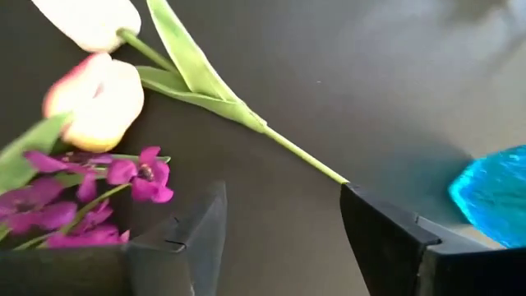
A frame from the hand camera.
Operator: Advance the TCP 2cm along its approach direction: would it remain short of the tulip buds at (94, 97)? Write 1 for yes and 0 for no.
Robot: 1
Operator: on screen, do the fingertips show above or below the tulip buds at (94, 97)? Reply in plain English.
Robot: In the picture, the fingertips are below the tulip buds at (94, 97).
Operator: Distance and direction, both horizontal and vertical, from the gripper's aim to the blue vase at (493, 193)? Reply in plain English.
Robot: The horizontal and vertical correction to target the blue vase at (493, 193) is 13.5cm right and 3.2cm down.
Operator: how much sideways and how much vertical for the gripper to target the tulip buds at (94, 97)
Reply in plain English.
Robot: The lateral and vertical move bringing the gripper in line with the tulip buds at (94, 97) is 9.8cm left and 3.3cm up.
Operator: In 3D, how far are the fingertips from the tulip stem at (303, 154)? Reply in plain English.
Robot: The separation between the fingertips and the tulip stem at (303, 154) measures 7.5cm.
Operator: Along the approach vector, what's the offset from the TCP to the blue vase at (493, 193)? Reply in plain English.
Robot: The fingertips would draw even with the blue vase at (493, 193) after a forward move of 5.5cm.
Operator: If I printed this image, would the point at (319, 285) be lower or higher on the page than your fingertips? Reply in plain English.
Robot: In the image, the point at (319, 285) appears lower than the fingertips.
